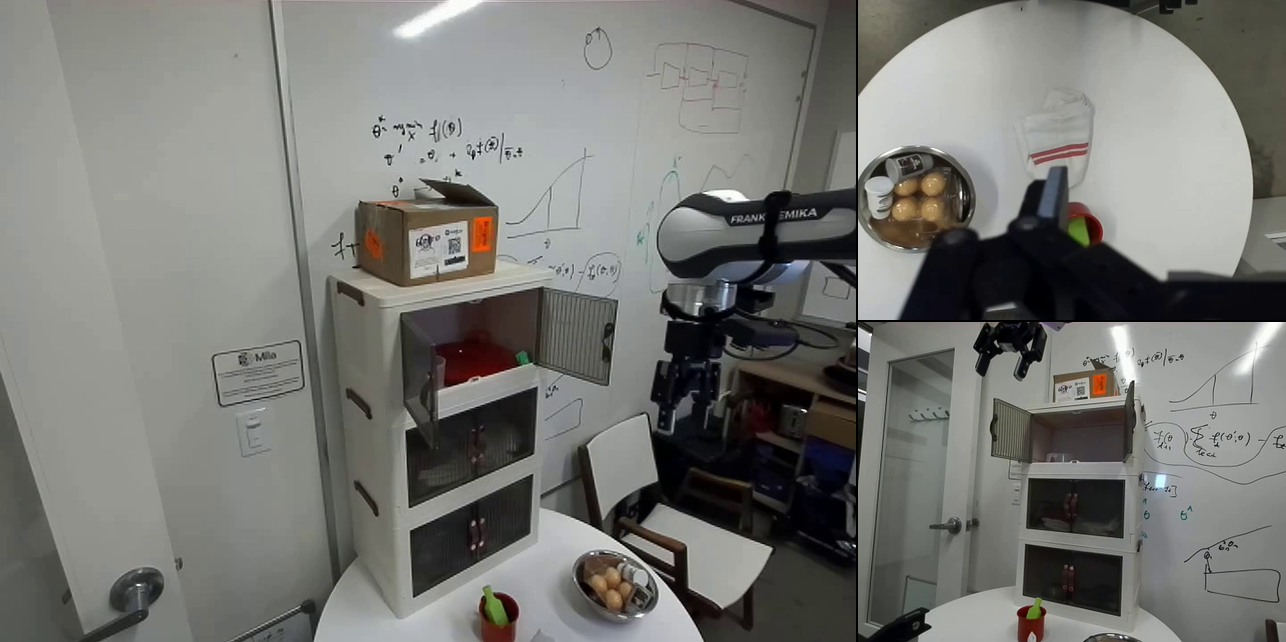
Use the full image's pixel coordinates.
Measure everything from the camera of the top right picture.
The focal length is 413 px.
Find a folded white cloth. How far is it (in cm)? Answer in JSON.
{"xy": [1058, 131], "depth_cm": 85.2}
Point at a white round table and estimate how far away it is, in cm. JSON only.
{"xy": [1163, 131], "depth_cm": 89.9}
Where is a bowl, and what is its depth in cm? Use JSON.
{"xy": [968, 188], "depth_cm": 76.6}
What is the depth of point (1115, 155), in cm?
89.0
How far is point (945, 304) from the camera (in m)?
0.086
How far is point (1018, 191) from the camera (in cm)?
87.6
